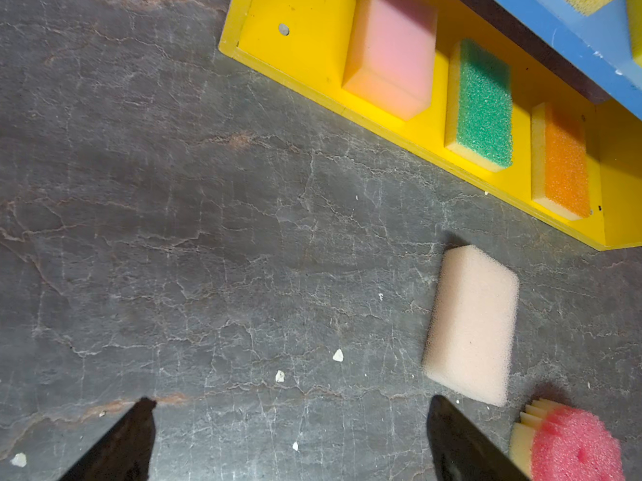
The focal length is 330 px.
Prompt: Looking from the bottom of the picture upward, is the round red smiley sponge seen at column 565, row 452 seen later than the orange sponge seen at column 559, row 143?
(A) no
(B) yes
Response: A

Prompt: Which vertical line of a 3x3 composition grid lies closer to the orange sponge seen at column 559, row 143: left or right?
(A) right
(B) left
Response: A

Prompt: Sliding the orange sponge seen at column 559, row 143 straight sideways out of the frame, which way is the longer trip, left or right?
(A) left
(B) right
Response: A

